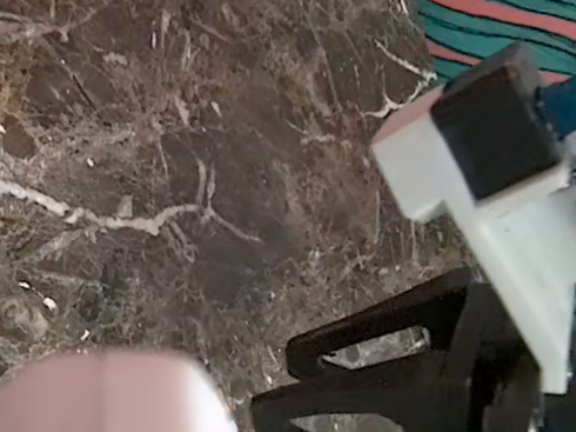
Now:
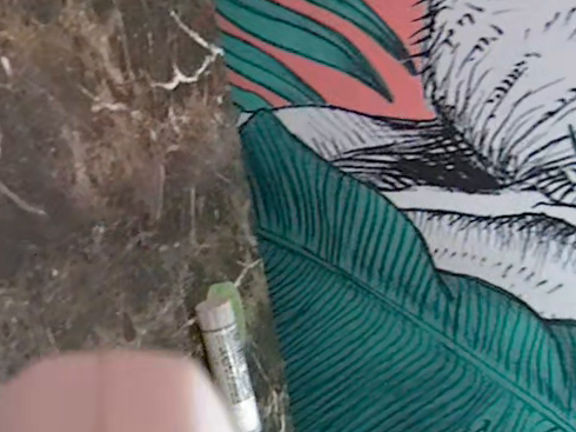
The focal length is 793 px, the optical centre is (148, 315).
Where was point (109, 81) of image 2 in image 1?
[317, 115]
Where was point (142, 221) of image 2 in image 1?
[359, 246]
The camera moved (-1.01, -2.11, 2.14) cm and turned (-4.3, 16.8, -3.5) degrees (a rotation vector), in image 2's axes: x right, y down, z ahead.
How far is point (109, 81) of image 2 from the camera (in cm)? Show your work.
Match in image 1: (317, 115)
Lens distortion: small, but non-square pixels can throw off triangulation
Depth by eye ≈ 48.3 cm
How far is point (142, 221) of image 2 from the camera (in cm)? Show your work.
Match in image 1: (359, 246)
Lens distortion: small, but non-square pixels can throw off triangulation
Depth by eye ≈ 50.0 cm
